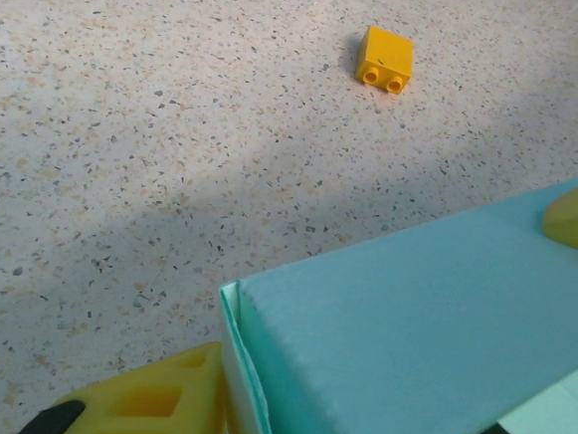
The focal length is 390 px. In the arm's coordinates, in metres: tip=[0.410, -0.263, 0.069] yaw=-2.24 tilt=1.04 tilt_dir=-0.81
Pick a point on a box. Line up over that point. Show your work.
Box: pixel (409, 331)
Spot straight below the gripper: (264, 362)
Offset right in the picture ≈ 0.015 m
Offset up in the picture ≈ -0.002 m
Picture right, in the arm's axes = (cos(yaw), sin(yaw)) = (cos(-2.24), sin(-2.24)) = (-0.620, -0.784)
Picture up, in the arm's axes = (-sin(yaw), cos(yaw)) = (0.784, -0.620)
Move = offset right × picture right + offset up × picture up = 0.015 × (-0.620, -0.784) + (-0.002) × (0.784, -0.620) = (-0.011, -0.011) m
Goal = tip + move = (0.410, -0.263) + (-0.011, -0.011) = (0.399, -0.274) m
Distance to move = √((-0.011)² + (-0.011)²) = 0.016 m
Already lined up (within 0.02 m)? 0.016 < 0.02, so yes
